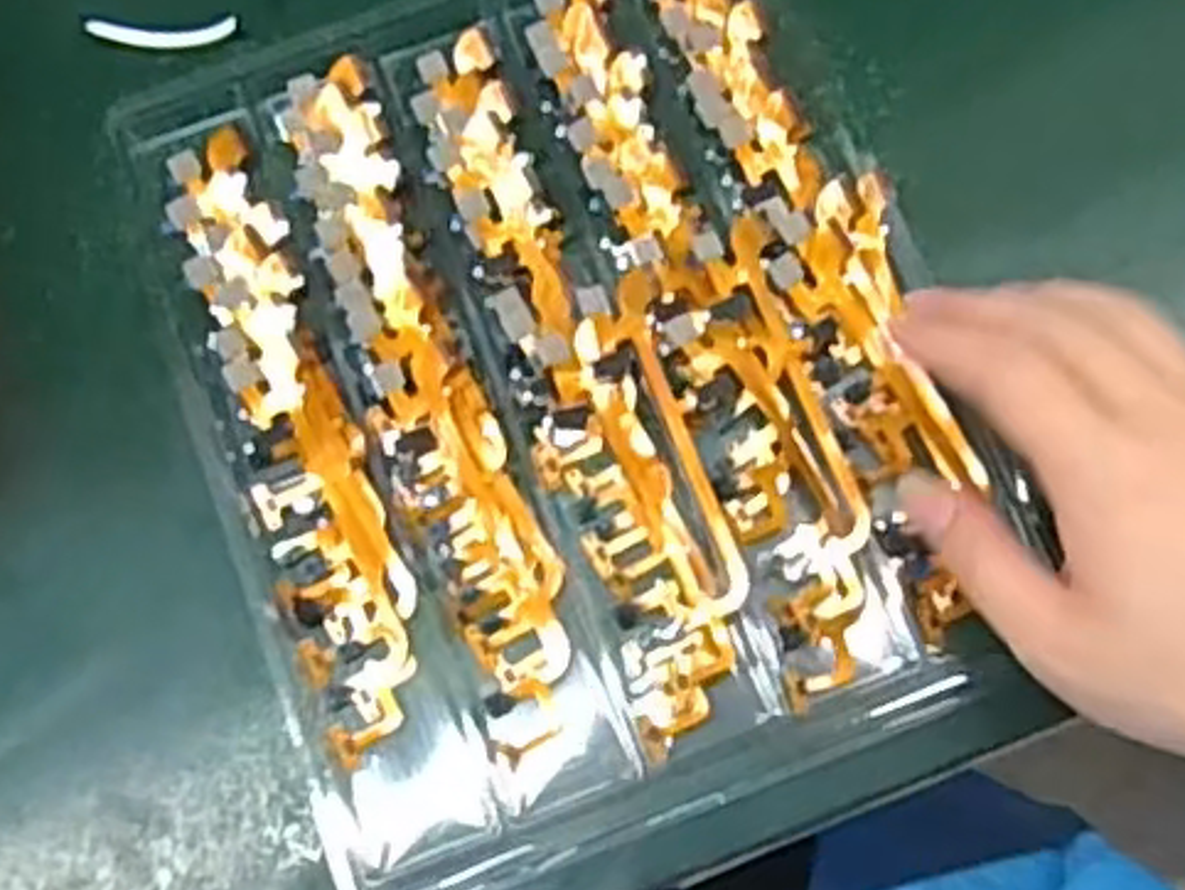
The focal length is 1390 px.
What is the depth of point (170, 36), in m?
0.45
